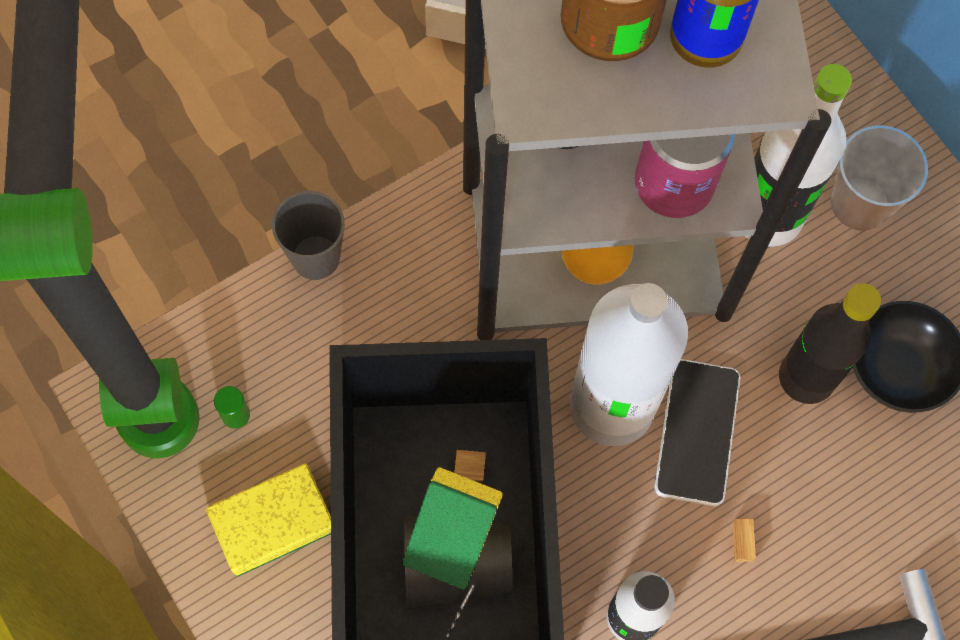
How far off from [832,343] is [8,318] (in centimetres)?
149.2

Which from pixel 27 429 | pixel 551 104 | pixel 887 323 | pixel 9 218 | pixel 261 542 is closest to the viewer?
pixel 9 218

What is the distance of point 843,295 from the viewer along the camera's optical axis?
63.52 inches

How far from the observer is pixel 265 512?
1.495 meters

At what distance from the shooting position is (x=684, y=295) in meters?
1.596

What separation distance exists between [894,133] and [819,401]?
286 mm

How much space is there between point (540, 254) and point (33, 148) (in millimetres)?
640

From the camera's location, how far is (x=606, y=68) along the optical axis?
119.4 cm

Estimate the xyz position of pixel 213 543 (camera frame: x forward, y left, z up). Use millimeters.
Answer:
(1515, 264, -221)

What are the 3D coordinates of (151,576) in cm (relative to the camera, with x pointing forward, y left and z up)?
(231.9, 49.7, -38.8)

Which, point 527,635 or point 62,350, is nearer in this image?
point 527,635

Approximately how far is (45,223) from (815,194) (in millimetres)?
781

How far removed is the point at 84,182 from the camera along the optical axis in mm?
2533

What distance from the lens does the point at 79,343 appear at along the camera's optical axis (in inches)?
49.32

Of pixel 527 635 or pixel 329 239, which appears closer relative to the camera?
pixel 527 635

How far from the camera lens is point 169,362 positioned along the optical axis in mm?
1448

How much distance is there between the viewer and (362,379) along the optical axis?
1.472 meters
